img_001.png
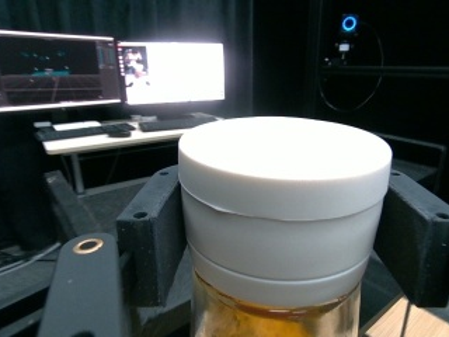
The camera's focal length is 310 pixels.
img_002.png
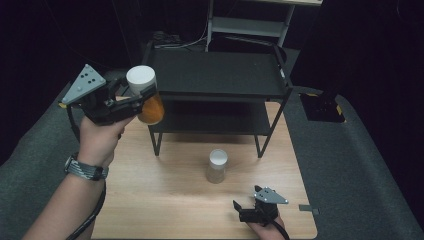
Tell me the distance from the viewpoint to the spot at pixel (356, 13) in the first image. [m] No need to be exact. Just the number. 1.3
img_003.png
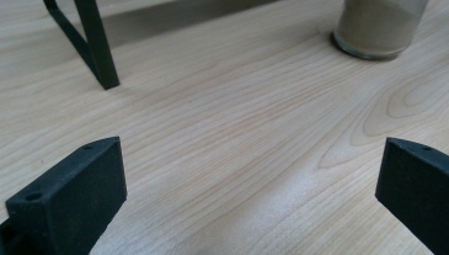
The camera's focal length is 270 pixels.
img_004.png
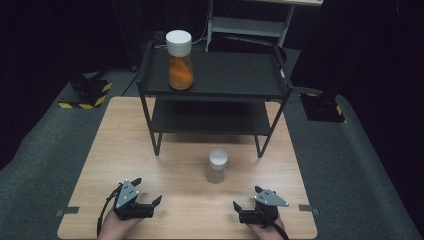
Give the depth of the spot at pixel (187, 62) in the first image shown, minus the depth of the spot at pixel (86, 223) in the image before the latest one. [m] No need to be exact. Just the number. 1.7
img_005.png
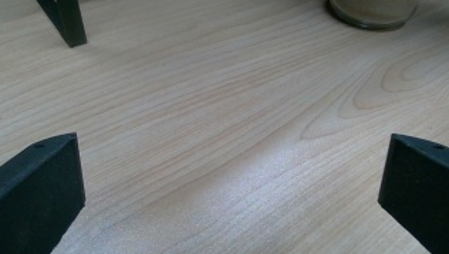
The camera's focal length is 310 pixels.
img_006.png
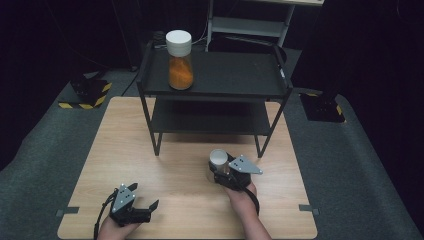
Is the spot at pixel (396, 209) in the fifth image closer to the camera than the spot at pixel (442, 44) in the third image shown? Yep.
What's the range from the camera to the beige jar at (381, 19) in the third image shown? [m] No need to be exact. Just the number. 0.2
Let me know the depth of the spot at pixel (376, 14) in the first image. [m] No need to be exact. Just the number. 1.2
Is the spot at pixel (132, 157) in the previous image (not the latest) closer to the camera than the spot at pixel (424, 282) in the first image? Nope.
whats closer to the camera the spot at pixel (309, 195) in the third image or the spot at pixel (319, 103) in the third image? spot at pixel (309, 195) in the third image
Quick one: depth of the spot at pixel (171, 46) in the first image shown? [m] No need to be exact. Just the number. 1.7
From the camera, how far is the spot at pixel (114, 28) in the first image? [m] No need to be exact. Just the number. 1.7
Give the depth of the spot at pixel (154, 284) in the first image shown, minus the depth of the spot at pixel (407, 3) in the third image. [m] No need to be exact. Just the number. -0.1
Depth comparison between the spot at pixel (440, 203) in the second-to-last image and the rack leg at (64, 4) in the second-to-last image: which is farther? rack leg at (64, 4) in the second-to-last image
